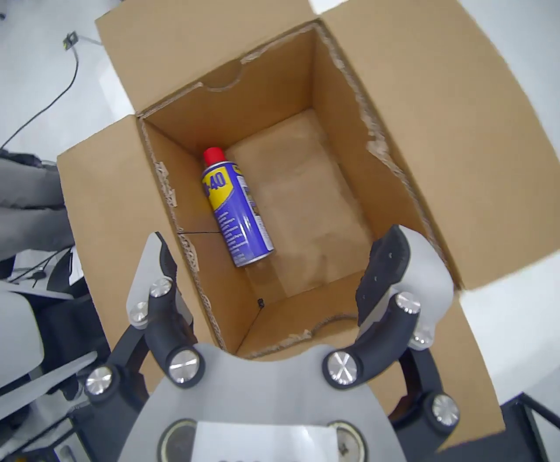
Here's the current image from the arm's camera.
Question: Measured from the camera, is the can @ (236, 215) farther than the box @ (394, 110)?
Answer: Yes

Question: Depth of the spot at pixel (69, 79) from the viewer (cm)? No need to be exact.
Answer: 111

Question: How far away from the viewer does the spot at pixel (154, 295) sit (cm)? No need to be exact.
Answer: 8

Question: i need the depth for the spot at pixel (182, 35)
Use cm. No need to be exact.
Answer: 22

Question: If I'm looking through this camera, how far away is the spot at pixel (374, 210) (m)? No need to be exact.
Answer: 0.29

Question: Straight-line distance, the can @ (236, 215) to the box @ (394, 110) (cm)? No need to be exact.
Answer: 23

